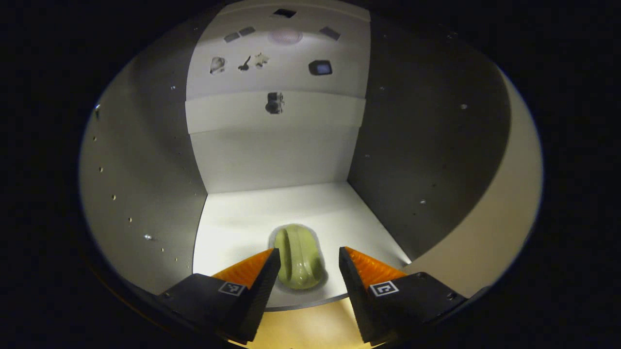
**depth of the spot at pixel x=399, y=104
Answer in inches.**
8.0 inches

**Checking: how far is the spot at pixel x=299, y=284 from my camera right now? Answer in inches.**
5.6 inches

**between the spot at pixel x=305, y=252 and the spot at pixel x=369, y=254 which is further from camera**
The spot at pixel x=369, y=254

**Would you say the spot at pixel x=314, y=155 sits under 6 inches away from the camera? Write 1 for yes and 0 for no.**
0

**How far from the spot at pixel x=299, y=284 is the spot at pixel x=369, y=254? Answer in inches.**
5.6 inches

**Find the distance between the spot at pixel x=269, y=126 and the camera. Answer in inches.**
10.7 inches

